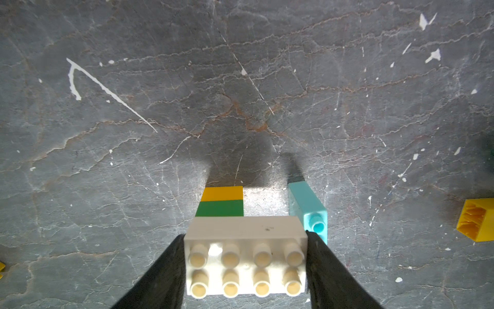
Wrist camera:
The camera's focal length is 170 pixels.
Prompt: Looking from the camera, where would a wedge on the light blue brick at pixel column 306, row 205 stop it from drifting sideways into the white lego brick at pixel column 223, row 241, left or right?
1) left
2) right
Response: 1

Prompt: If this photo were flipped top to bottom, would the green brick at pixel column 218, row 208 appear to the right or left of the light blue brick at pixel column 306, row 205?
1) right
2) left
Response: 2

Prompt: If detections are sorted by top-left-origin y in ascending order, which comes first, the yellow brick at pixel column 218, row 193 or the white lego brick at pixel column 223, row 241?
1) the yellow brick
2) the white lego brick
Response: 1

